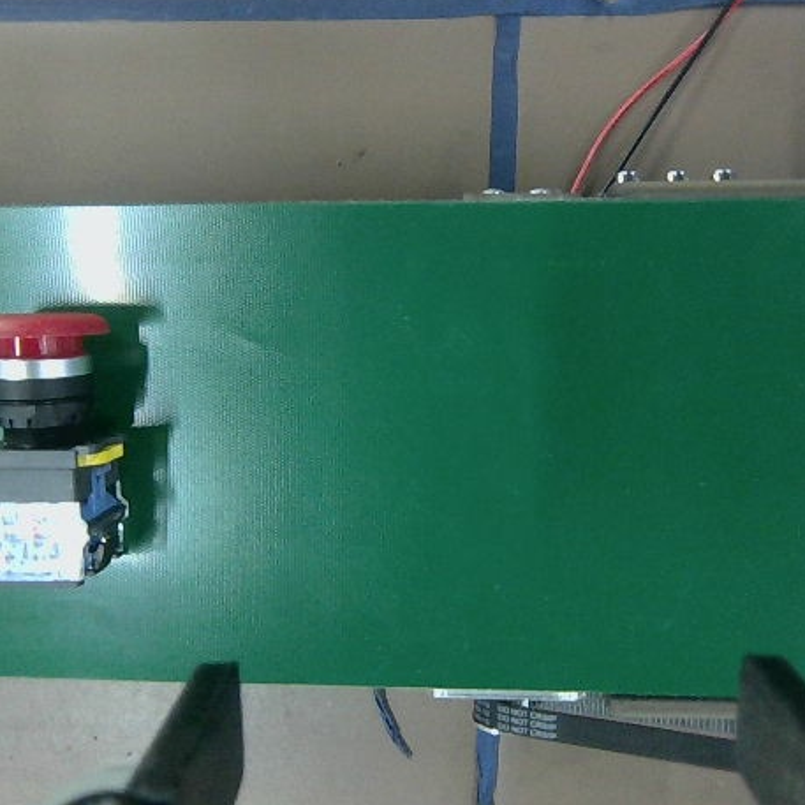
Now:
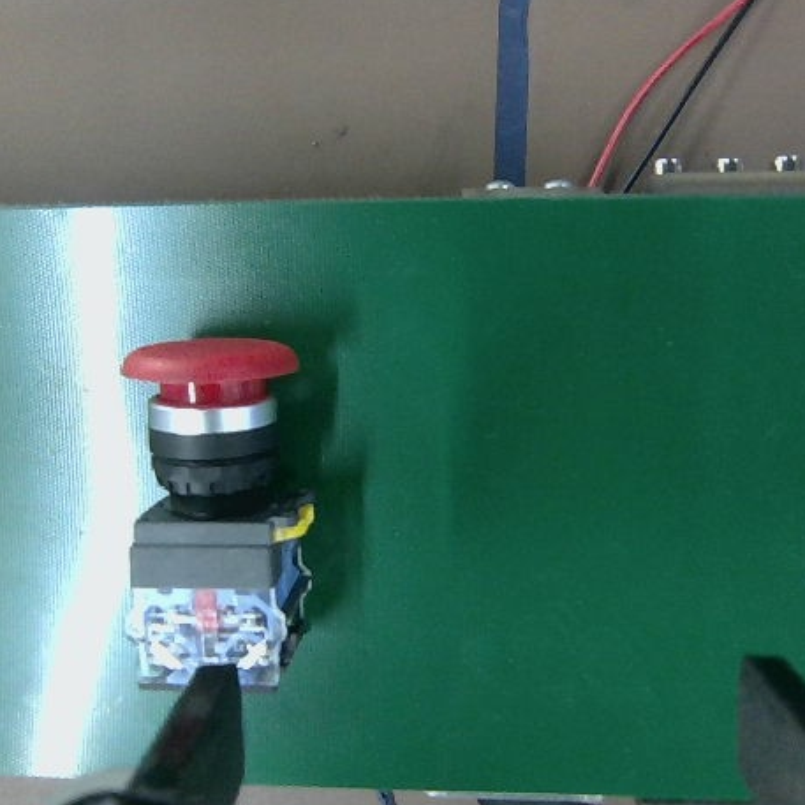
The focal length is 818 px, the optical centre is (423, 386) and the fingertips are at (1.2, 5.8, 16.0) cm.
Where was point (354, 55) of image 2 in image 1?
[371, 90]
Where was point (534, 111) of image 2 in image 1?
[522, 136]
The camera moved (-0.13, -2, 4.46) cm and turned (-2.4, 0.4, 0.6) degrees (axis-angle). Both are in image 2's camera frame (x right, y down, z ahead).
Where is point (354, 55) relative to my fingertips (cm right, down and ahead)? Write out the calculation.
In image 1: (371, 90)
Lens distortion: small
With the camera's turn undone = (371, 90) rotated by (2.4, -0.4, -0.6) degrees = (361, 51)
Parallax in x = 361 - 354 = 7 px, too small to triangulate
Estimated depth: about 26.5 cm
Right of the camera = (x - centre x) * depth / focal length = (354 - 423) * 26.5 / 818 = -2.2 cm
Down from the camera = (y - centre y) * depth / focal length = (55 - 386) * 26.5 / 818 = -10.7 cm
Offset = (right, down, depth) - fingertips = (-2.2, -10.7, 26.5) - (1.2, 5.8, 16.0) = (-3.4, -16.5, 10.5) cm
Would closing now pinch that exact spot? no
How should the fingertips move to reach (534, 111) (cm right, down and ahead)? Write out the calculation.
In image 1: (522, 136)
Lens distortion: small
With the camera's turn undone = (522, 136) rotated by (2.4, -0.4, -0.6) degrees = (515, 97)
Parallax in x = 515 - 534 = -19 px
Pixels from centre = 515 - 423 = 92 px
Depth = (focal length * move right - pixels from centre * move ahead) / parallax = (818 * (-0.13) - 92 * 4.46) / (-19) = (-106.34 - 410.32) / (-19) = -516.66 / (-19) = 27.2 cm
Right of the camera = (x - centre x) * depth / focal length = (534 - 423) * 27.2 / 818 = 3.7 cm
Down from the camera = (y - centre y) * depth / focal length = (111 - 386) * 27.2 / 818 = -9.1 cm
Offset = (right, down, depth) - fingertips = (3.7, -9.1, 27.2) - (1.2, 5.8, 16.0) = (2.5, -14.9, 11.2) cm
Would closing now pinch that exact spot? no
